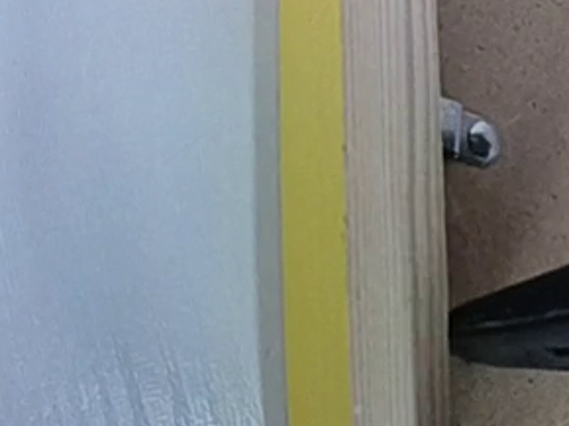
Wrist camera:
[request] When you look at this picture and think about how far things are from the camera, which would you say is nearer, pixel column 509, row 71 or the tabletop near column 28, row 295?
[reply] The tabletop near column 28, row 295
[request] I'm wondering how far the tabletop near column 28, row 295 is from the small metal clip near column 467, row 138. Give it in centimeters.
[reply] 7.3 centimetres
[request] Estimate how far from the lens the small metal clip near column 467, row 138 is. Give it in centimeters.
[reply] 10.9 centimetres
[request] In terms of distance from the camera, does pixel column 79, row 124 exceed pixel column 546, row 175? Return a boolean.
[reply] False
[request] What's the z-distance of pixel column 161, row 177 from the camera? Give it in centimeters.
[reply] 9.2 centimetres
